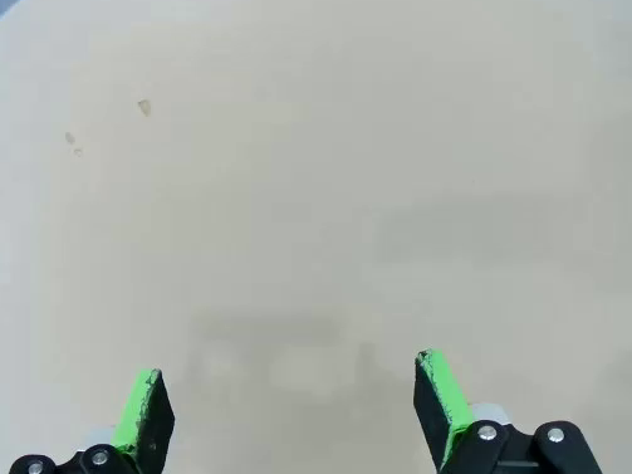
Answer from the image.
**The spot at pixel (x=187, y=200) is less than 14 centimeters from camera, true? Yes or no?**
no

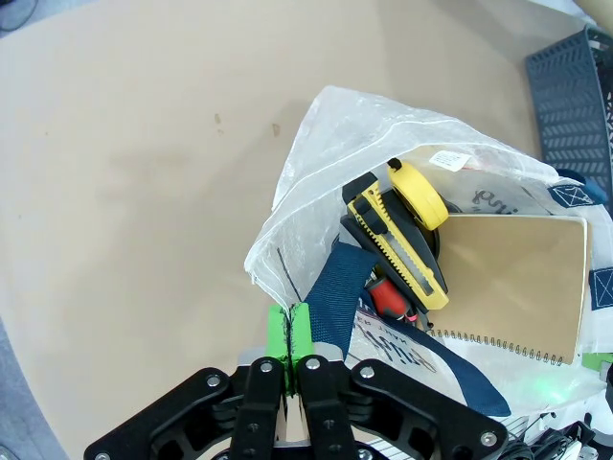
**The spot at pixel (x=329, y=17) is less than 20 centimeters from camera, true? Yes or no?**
no

